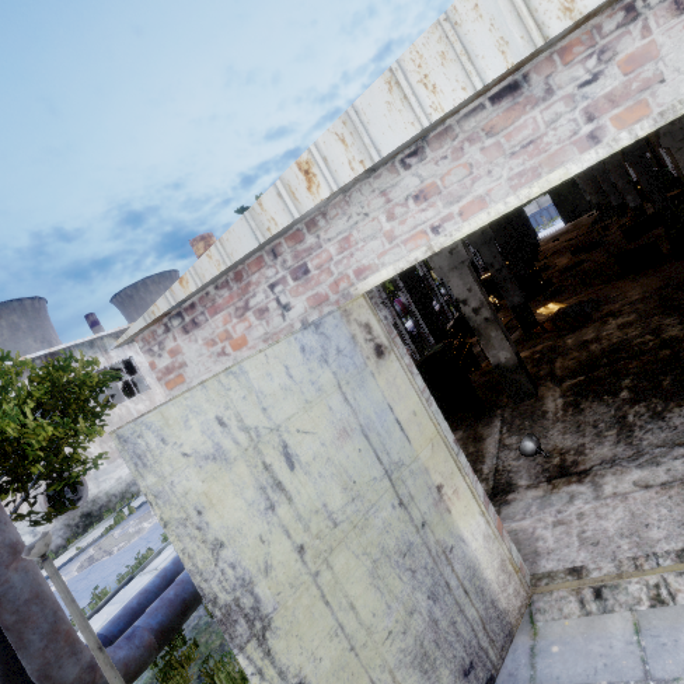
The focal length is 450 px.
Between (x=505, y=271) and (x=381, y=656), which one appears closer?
(x=381, y=656)

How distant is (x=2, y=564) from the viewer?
5.92 m

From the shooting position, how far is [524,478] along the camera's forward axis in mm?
7329

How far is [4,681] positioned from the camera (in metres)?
6.46

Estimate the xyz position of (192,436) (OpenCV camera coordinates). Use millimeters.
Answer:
(-1089, 678, 3367)

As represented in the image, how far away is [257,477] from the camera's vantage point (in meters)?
3.58

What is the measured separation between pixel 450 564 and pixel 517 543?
2026 mm

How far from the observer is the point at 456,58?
3.67 m

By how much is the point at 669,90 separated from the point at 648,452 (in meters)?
4.88

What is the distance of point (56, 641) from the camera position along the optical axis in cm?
606

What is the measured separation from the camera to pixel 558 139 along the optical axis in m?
3.76

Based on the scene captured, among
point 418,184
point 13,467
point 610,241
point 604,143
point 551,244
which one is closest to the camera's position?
point 604,143

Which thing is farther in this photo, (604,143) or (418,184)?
(418,184)

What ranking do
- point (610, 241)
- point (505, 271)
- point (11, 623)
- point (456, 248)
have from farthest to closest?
1. point (610, 241)
2. point (505, 271)
3. point (456, 248)
4. point (11, 623)

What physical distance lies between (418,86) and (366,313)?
2.23 meters

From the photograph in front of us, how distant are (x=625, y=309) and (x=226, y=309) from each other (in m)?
11.3

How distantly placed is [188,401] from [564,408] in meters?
7.74

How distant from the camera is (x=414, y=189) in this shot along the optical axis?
4.38 metres

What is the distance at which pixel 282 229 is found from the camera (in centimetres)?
483

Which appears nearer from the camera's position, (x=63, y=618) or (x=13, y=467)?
(x=63, y=618)

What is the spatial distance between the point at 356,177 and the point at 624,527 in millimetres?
5027

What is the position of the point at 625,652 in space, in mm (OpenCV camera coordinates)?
(2553, 2769, 4164)

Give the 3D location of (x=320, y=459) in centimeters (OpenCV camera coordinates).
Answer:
(-18, 100, 397)
